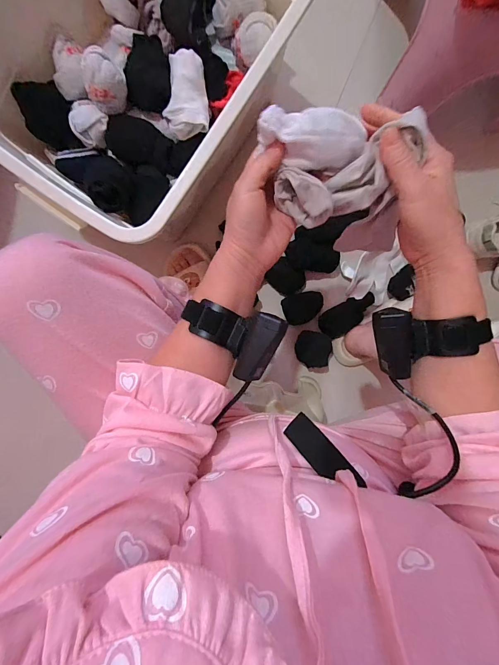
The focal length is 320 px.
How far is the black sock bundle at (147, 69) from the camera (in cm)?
48.4
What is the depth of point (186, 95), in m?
0.47
